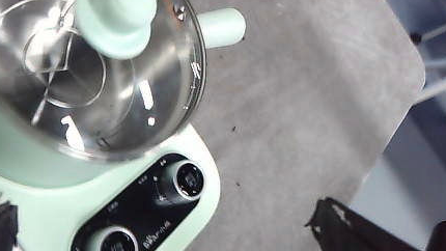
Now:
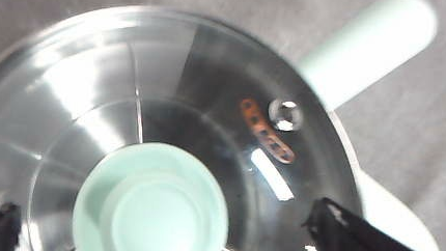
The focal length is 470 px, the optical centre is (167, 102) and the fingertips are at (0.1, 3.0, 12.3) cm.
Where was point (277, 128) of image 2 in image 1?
[176, 15]
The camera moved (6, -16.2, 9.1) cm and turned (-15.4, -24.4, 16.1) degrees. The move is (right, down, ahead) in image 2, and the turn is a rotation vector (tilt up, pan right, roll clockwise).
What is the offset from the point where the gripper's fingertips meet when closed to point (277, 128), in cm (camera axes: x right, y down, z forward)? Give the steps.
In image 1: (176, 15)
Lens distortion: small
Corrected for the turn = (176, 15) rotated by (15.4, 24.4, -16.1) degrees = (350, -174)
Shift in y = -174 - 128 = -302 px
Pixels from centre = -174 - 102 = -276 px
Depth = (focal length * move down - pixels from centre * move ahead) / shift = (470 * (-16.2) - (-276) * 9.1) / (-302) = (-7614 - (-2511.6)) / (-302) = -5102.4 / (-302) = 16.9 cm
Right of the camera = (x - centre x) * depth / focal length = (277 - 167) * 16.9 / 470 = 4.0 cm
Down from the camera = (y - centre y) * depth / focal length = (128 - 102) * 16.9 / 470 = 0.9 cm
From the fingertips = (right, down, depth) - fingertips = (4.0, 0.9, 16.9) - (0.1, 3.0, 12.3) = (3.9, -2.1, 4.6) cm
Between the fingers? no
